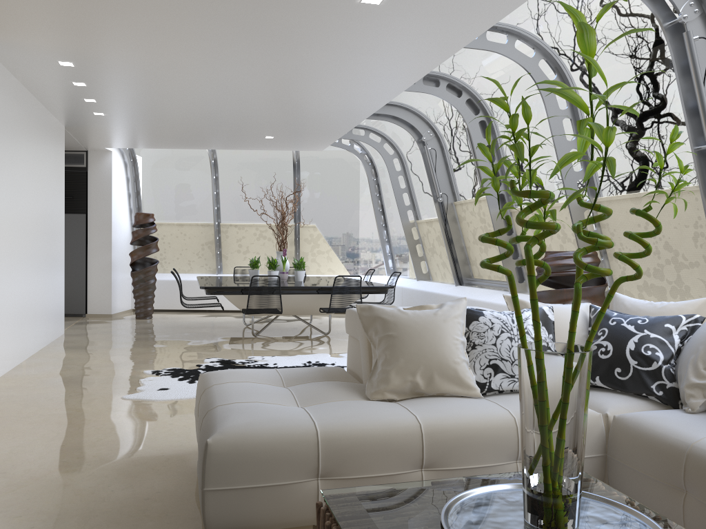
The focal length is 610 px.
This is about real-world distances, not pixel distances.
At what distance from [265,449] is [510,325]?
1.48 metres

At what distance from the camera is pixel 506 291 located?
296 inches

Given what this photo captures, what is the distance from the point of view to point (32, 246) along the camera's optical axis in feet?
22.3

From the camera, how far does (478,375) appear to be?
3.13 metres

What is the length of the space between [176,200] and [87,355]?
17.7 feet

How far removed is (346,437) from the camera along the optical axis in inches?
100

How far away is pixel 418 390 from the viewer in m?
3.03

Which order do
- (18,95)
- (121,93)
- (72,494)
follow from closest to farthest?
(72,494)
(18,95)
(121,93)

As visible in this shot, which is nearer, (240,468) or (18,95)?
(240,468)

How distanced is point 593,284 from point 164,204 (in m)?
8.84

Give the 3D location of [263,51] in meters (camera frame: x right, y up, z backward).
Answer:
(-0.77, 1.82, -5.21)

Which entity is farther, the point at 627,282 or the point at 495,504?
the point at 627,282

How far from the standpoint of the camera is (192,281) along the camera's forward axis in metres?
11.7

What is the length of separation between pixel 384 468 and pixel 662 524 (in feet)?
3.66

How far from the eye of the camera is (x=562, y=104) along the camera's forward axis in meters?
5.91

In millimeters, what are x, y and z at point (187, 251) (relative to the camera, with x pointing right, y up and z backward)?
(-3244, 264, -12012)

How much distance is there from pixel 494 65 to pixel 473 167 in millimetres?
1808

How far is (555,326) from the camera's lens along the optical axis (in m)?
3.42

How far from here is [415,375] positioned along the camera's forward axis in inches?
118

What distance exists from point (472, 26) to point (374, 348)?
2718 mm

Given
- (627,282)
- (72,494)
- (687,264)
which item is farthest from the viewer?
(627,282)

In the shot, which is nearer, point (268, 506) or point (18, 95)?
point (268, 506)

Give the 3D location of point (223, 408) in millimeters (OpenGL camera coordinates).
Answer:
(-591, -657, -2796)
